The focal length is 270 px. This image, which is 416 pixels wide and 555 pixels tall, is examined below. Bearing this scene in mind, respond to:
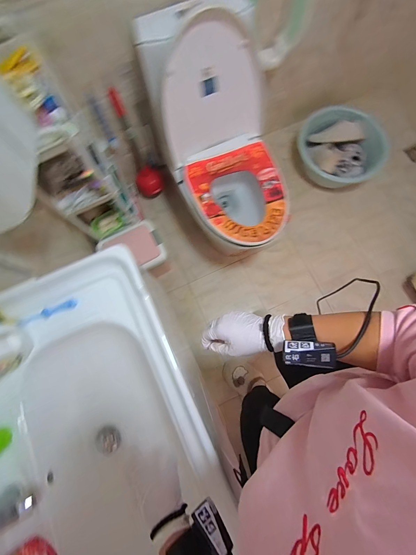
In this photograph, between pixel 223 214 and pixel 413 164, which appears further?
pixel 413 164

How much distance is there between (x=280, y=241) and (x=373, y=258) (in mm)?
486

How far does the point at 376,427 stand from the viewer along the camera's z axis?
0.748ft

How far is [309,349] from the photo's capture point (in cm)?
36.8

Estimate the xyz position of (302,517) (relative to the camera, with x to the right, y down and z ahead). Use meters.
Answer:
(0.088, 0.224, 0.252)

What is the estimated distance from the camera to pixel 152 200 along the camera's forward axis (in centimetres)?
150.7

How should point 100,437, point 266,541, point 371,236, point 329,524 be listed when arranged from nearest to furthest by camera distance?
point 329,524, point 266,541, point 100,437, point 371,236

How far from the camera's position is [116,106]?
102.5 centimetres

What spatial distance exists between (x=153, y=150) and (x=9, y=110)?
89.7 cm

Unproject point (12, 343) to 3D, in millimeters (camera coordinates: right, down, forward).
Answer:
(-409, 137, 564)

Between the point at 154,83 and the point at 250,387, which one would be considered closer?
the point at 154,83

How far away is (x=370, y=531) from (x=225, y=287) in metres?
1.29

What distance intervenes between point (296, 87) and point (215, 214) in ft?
2.90

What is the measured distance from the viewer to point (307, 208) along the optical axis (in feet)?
4.70

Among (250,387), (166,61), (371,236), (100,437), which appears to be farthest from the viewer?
(371,236)

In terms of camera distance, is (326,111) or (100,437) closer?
(100,437)

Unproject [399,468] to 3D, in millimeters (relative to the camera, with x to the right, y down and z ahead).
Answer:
(139, 138, 195)

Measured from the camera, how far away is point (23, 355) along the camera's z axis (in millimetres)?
596

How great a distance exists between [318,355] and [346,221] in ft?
4.20

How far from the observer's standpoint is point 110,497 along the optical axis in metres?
0.62

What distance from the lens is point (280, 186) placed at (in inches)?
41.57

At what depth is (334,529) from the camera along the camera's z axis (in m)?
0.22

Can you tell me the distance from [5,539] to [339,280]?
57.62 inches
